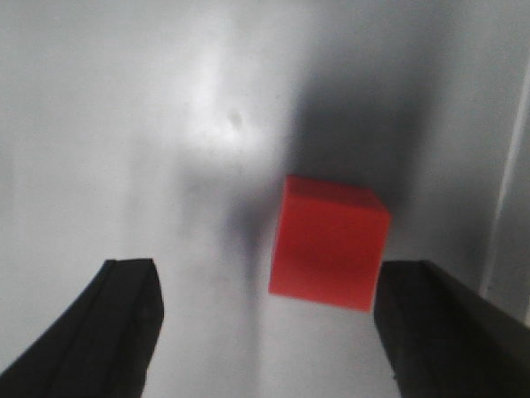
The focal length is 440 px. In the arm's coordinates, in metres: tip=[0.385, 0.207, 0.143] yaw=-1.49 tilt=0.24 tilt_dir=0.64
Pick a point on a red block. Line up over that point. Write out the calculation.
Red block: at (333, 224)
Going straight down, the gripper lands at: (273, 243)
Gap right in the picture ≈ 0.021 m
Gap up in the picture ≈ 0.008 m
Picture right, in the arm's axes = (cos(yaw), sin(yaw)) = (cos(-1.49), sin(-1.49)) = (0.081, -0.997)
Picture up, in the arm's axes = (-sin(yaw), cos(yaw)) = (0.997, 0.081)
Move = gap right × picture right + gap up × picture up = 0.021 × (0.081, -0.997) + 0.008 × (0.997, 0.081) = (0.010, -0.020) m
Goal = tip + move = (0.385, 0.207) + (0.010, -0.020) = (0.395, 0.187) m
Length of the move = √(0.010² + (-0.020)²) = 0.022 m
Lined up to begin with (within 0.02 m)? 0.022 ≥ 0.02, so no
